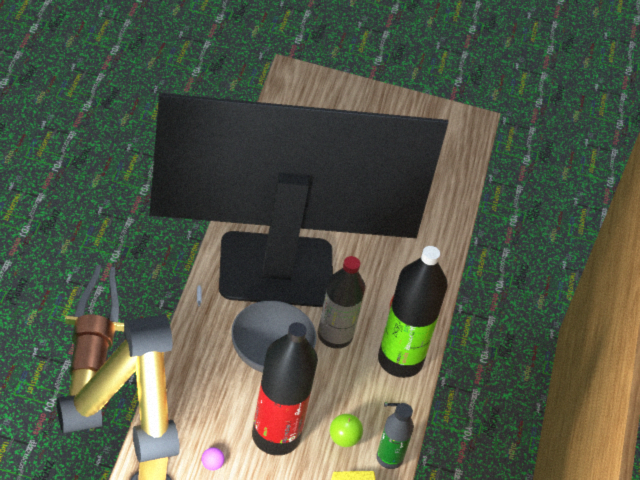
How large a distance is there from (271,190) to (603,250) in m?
0.927

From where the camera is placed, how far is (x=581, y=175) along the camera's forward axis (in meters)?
4.337

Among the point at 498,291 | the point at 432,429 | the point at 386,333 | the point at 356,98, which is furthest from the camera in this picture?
the point at 498,291

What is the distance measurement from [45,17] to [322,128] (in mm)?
1871

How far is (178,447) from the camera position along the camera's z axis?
8.511ft

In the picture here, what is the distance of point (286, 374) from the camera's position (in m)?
2.653

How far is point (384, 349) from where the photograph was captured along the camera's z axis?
2.955 m

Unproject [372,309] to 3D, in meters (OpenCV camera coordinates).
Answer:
(0.101, 0.134, 3.077)

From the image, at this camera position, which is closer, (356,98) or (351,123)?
(351,123)

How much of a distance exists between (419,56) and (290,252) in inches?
65.76

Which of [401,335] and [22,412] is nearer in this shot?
[401,335]

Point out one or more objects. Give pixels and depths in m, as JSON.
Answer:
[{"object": "ball", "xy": [213, 458], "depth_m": 2.765}]

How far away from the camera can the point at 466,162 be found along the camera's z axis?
3370 mm

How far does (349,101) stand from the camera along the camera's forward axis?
3443mm

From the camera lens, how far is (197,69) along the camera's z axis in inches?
173.44

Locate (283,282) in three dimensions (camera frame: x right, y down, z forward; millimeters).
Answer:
(-70, 82, 3078)

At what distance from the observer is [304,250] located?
313.8 centimetres

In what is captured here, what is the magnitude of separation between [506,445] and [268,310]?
967mm
